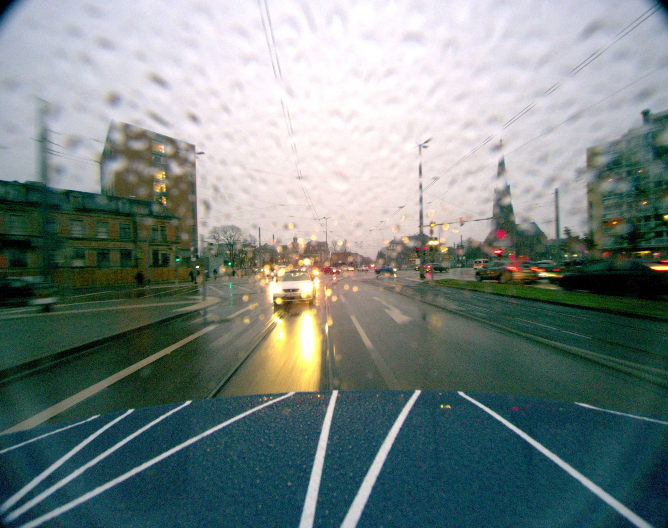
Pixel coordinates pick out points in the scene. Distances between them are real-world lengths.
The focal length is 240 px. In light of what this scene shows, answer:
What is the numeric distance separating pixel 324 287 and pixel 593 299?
47.2ft

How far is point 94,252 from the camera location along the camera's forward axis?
3689cm

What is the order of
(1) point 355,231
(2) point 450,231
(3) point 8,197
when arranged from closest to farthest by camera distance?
(2) point 450,231
(1) point 355,231
(3) point 8,197

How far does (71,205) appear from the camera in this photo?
116 feet

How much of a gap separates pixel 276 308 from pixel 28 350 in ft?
21.1

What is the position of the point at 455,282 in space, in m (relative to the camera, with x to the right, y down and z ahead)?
(9.22, 1.39, 18.37)

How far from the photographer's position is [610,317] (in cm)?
643

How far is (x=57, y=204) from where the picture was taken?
1354 inches

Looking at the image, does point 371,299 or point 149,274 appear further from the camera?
point 149,274

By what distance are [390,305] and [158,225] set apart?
46.2 meters

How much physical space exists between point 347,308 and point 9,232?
47.2 metres

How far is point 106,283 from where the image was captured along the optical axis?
33166 millimetres

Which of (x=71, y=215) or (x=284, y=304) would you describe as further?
(x=71, y=215)

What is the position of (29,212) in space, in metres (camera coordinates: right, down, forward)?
(-39.92, -6.74, 32.63)

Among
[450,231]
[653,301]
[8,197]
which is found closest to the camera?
[653,301]

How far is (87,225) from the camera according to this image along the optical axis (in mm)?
36481

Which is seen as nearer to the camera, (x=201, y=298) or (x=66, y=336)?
(x=66, y=336)

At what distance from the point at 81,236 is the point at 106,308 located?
35.5m

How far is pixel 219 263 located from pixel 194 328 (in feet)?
159

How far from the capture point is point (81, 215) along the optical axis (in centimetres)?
3602

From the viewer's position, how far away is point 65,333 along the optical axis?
22.6 ft

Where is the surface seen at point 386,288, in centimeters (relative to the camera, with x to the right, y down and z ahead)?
(366, 170, 1677)

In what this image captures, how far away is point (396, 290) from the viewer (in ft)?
49.5
